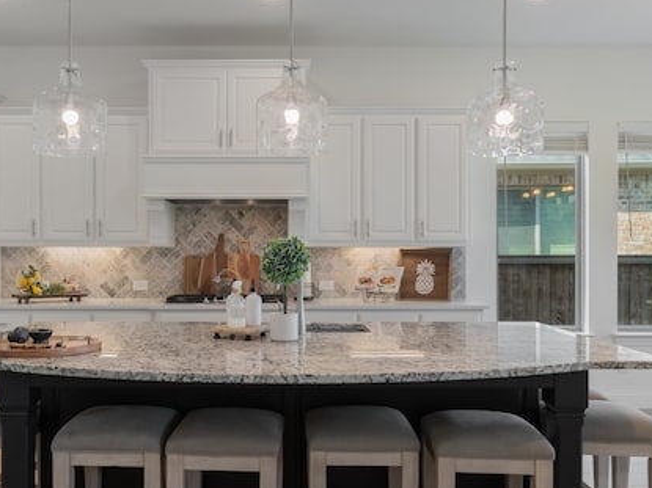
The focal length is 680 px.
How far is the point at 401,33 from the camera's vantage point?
506cm

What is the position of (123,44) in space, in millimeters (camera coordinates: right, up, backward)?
(-1600, 1575, -5239)

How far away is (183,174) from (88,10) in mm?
1265

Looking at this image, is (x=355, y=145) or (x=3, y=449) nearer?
(x=3, y=449)

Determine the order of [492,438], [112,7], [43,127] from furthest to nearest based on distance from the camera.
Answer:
[112,7]
[43,127]
[492,438]

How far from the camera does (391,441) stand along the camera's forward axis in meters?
2.37

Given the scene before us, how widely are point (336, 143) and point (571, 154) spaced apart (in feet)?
6.45

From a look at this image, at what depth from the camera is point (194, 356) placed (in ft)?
7.99

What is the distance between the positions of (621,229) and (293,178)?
110 inches

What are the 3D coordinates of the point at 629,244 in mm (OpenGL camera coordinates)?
(2481, 0, -5712)

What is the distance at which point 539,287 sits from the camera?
5679 mm

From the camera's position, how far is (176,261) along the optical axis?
533 cm

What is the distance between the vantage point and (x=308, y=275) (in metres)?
5.33

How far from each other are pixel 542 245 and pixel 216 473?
379 centimetres

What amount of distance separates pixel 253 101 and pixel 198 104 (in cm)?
40

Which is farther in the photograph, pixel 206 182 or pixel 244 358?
pixel 206 182

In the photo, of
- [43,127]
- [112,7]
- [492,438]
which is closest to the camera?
[492,438]

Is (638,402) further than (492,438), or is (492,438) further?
(638,402)

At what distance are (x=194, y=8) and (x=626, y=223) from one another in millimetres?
3822

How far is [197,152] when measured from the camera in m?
4.82

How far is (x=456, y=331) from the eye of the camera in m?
3.19

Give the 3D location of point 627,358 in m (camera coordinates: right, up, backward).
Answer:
(1.06, -0.40, -2.44)

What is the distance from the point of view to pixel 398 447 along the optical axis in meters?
2.36
